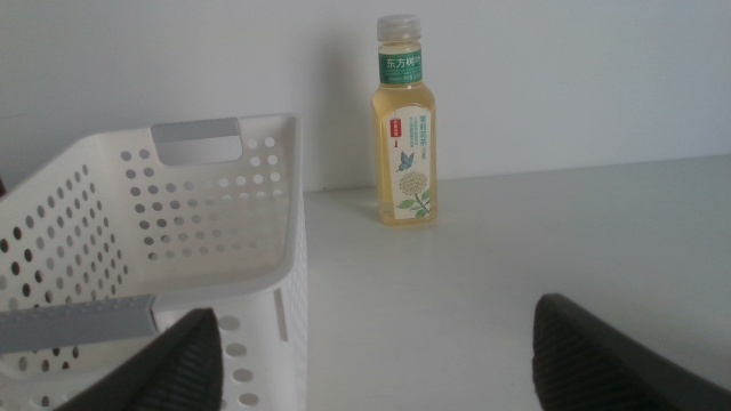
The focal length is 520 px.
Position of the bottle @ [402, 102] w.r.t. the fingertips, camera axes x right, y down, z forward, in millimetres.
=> (31, -128, 365)
